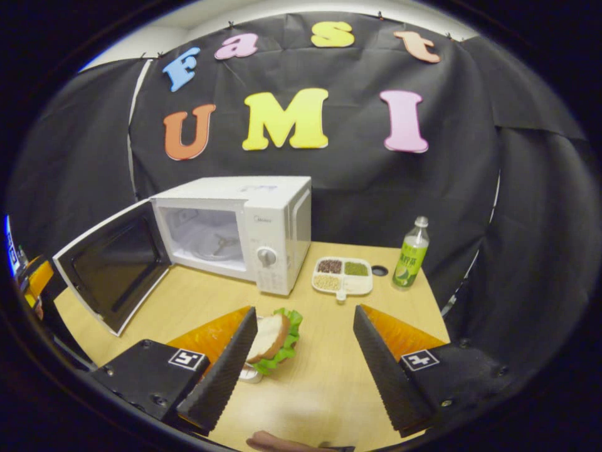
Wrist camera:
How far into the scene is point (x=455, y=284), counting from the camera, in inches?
Seen from the camera, point (x=455, y=284) lies at a depth of 27.2 inches.
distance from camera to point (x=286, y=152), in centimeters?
Point (x=286, y=152) lies at roughly 72.1 centimeters from the camera.
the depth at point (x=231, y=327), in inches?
The range from the camera to point (x=231, y=327) is 4.0 inches.
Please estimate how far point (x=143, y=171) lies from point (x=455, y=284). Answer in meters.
The direct distance between point (x=143, y=171) and point (x=455, y=284) works out to 1.684 meters.
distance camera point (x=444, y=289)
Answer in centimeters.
Point (x=444, y=289) appears at a camera distance of 72.6 centimeters.
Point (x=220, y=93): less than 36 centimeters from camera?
no
